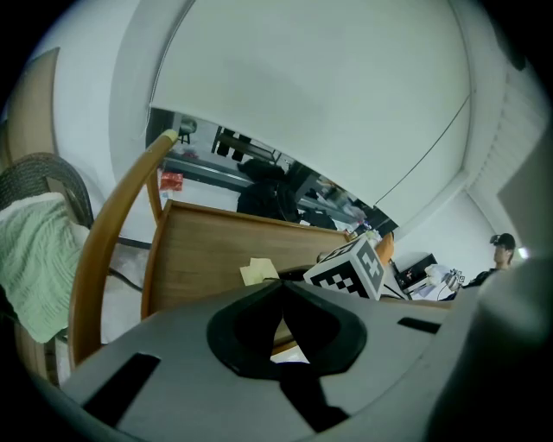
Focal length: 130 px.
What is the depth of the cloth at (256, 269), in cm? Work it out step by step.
Actual size ~ 6.5 cm
Endpoints: (241, 274), (273, 265)
Size in pixels = sqrt((273 - 241)**2 + (274 - 265)**2) = 33 px
Distance from the camera = focal length * actual size / size in pixels = 130 * 6.5 / 33 = 25.6 cm
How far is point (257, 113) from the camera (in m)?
0.430
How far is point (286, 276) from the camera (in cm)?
24.4
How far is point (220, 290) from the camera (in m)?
0.200
